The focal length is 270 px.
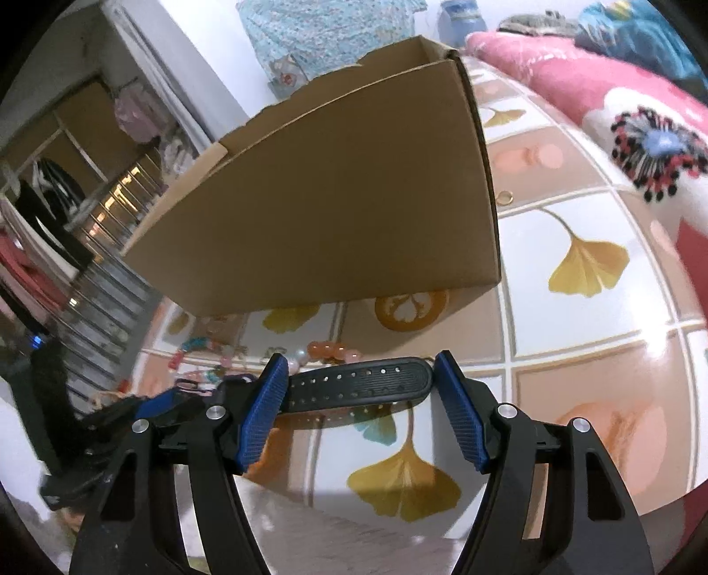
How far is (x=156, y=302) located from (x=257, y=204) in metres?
2.383

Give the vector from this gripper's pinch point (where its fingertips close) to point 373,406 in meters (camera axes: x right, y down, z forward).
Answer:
(0.005, 0.021, -0.002)

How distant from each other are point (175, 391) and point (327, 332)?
0.143m

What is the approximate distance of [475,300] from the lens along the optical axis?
0.135 m

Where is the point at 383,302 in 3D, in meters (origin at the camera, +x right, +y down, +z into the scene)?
(0.013, 0.007, 0.162)

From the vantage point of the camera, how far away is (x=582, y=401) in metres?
0.079

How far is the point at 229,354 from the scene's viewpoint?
0.199 m

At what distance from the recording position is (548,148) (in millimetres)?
158

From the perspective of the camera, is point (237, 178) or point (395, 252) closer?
point (237, 178)

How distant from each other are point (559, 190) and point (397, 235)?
0.406 feet

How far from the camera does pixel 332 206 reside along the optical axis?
4.18 inches

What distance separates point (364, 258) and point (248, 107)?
1985mm

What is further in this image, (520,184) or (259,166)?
(520,184)

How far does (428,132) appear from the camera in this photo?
7.3 cm

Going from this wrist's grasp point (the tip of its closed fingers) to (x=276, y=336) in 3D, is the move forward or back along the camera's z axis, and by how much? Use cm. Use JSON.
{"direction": "forward", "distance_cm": 5.8}

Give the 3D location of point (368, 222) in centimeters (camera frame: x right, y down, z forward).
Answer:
(0.3, -2.9, 11.2)

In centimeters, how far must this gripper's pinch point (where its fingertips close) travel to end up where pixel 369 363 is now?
0.5

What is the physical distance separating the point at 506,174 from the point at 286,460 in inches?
9.54

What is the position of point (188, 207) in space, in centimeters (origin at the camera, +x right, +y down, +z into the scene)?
(-8.7, -4.2, 11.2)

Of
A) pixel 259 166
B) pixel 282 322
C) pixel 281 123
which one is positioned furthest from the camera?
pixel 281 123

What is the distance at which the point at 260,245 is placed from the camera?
135mm

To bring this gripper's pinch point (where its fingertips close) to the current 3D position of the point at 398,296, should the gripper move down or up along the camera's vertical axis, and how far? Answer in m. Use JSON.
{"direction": "up", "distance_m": 0.033}

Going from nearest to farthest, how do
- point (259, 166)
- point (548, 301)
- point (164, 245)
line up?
1. point (259, 166)
2. point (548, 301)
3. point (164, 245)

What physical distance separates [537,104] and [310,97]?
25.5 cm

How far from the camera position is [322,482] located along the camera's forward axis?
11.4 centimetres

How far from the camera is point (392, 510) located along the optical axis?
9.2cm
